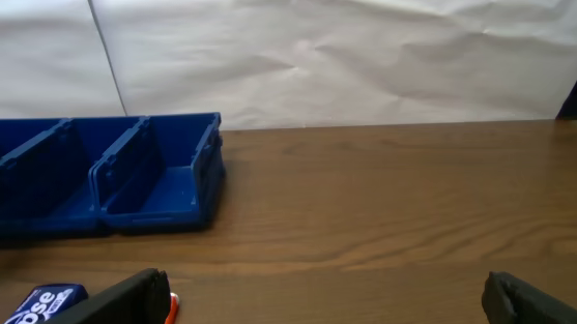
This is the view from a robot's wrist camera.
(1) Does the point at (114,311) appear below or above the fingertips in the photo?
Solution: below
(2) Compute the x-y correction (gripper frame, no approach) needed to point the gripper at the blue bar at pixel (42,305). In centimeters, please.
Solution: 22.0 cm left, then 13.9 cm down
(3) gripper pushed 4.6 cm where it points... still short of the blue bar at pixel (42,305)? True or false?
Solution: true
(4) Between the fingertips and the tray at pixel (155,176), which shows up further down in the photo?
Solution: the fingertips
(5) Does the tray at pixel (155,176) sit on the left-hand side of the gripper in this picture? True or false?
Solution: true
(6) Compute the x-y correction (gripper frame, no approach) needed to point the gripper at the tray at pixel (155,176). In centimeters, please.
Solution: 23.9 cm left, then 15.0 cm down
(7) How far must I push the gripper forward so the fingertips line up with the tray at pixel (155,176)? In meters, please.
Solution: 0.316 m
